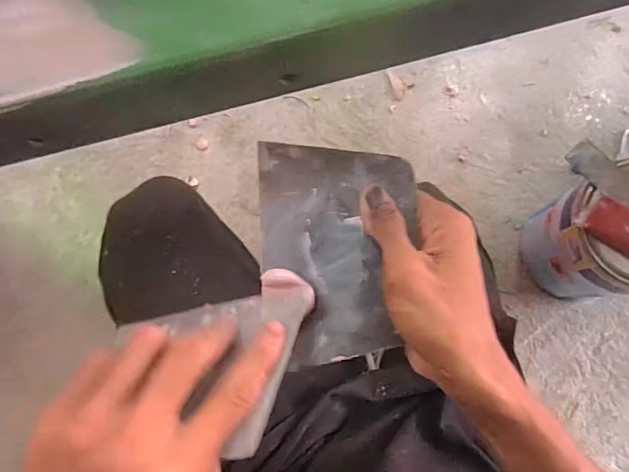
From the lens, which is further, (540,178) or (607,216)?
(540,178)

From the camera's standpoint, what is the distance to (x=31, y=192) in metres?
0.865

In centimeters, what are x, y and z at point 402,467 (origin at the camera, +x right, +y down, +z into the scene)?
(7.9, 20.4, 40.3)

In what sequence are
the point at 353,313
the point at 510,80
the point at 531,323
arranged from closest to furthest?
1. the point at 353,313
2. the point at 531,323
3. the point at 510,80

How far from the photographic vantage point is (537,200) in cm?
76.9

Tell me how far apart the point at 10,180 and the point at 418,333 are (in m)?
0.882

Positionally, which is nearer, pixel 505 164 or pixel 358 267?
pixel 358 267

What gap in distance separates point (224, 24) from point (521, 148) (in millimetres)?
692

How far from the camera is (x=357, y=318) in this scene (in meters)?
0.280

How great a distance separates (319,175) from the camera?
0.293 meters

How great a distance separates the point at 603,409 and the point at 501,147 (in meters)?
0.465

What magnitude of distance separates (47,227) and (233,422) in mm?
774

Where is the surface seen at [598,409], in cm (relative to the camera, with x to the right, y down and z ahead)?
(45.8, 27.9, 71.7)

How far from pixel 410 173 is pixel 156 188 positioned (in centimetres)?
32.4

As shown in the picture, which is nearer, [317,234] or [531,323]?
[317,234]

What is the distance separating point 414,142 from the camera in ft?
2.625

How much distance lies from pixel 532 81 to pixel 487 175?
19.0 cm

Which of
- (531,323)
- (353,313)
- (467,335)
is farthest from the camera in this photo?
(531,323)

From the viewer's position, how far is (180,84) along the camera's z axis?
245 mm

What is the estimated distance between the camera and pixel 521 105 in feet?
2.638

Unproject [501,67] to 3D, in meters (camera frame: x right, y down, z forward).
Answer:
(0.335, -0.300, 0.814)

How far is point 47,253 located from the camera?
33.55 inches

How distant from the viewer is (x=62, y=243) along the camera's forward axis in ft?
2.768
